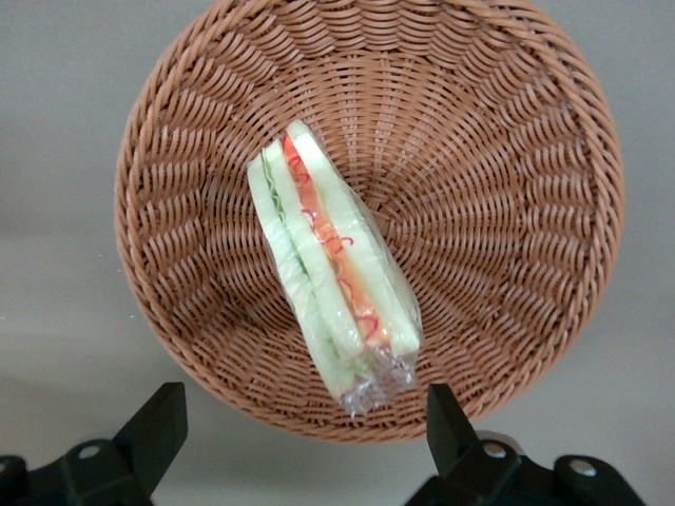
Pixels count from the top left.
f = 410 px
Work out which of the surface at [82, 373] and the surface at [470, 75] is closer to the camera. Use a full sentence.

The surface at [82, 373] and the surface at [470, 75] differ in depth, and the closer of them is the surface at [470, 75].

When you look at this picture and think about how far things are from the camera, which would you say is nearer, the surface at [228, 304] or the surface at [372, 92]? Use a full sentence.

Of the two, the surface at [228, 304] and the surface at [372, 92], the one nearest the camera is the surface at [372, 92].

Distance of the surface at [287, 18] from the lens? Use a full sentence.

Seen from the camera, the surface at [287, 18] lies at a depth of 21.2 centimeters.

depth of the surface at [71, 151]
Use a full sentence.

From the lens, the surface at [71, 151] is about 28.0 centimeters away.

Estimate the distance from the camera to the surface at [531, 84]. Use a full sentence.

The surface at [531, 84] appears at a camera distance of 22.2 centimeters.

